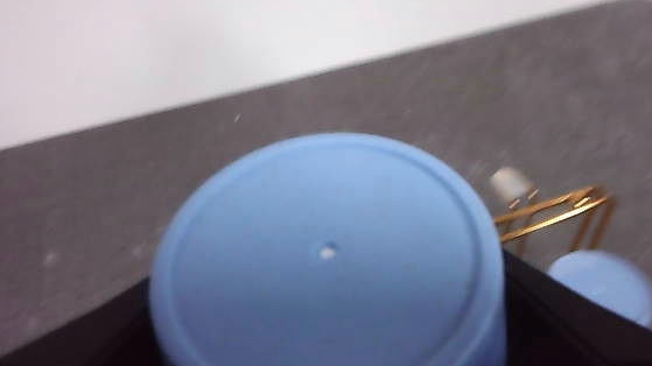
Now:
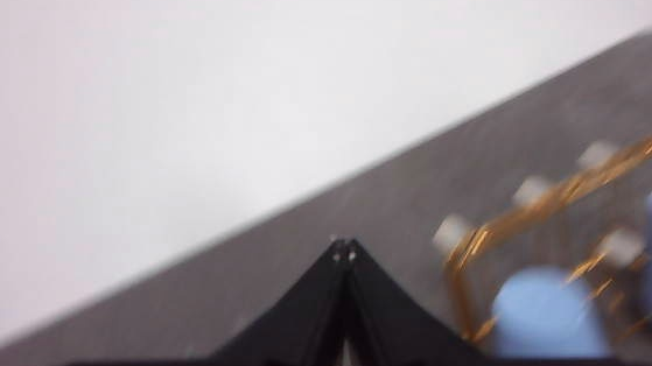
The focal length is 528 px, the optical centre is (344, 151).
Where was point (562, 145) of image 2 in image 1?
[497, 114]
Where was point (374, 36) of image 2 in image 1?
out of view
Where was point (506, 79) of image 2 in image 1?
[466, 15]
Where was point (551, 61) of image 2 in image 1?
[522, 4]
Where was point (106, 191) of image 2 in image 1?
out of view
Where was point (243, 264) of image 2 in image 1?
[99, 164]
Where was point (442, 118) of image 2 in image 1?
[381, 42]
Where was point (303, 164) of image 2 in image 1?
[201, 61]
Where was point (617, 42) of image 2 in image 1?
[602, 0]
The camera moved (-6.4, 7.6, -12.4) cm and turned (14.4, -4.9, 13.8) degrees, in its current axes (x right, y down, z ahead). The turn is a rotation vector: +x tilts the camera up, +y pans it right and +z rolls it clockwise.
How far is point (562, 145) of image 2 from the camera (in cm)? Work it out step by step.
Same point in image 1: (497, 114)
Lens distortion: small
Without the rotation = (497, 114) rotated by (-14.4, 4.9, -13.8) degrees = (550, 205)
Shift in y = 205 - 145 = 60 px
Pixels from centre = 205 - 151 = 54 px
Depth = (focal length * move down - pixels from centre * move ahead) / shift = (528 * 7.6 - 54 * (-12.4)) / 60 = (4012.8 - (-669.6)) / 60 = 4682.4 / 60 = 78.0 cm
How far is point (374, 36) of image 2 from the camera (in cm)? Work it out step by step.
Same point in image 1: out of view, so can't triangulate
Depth by eye ~ 80.4 cm
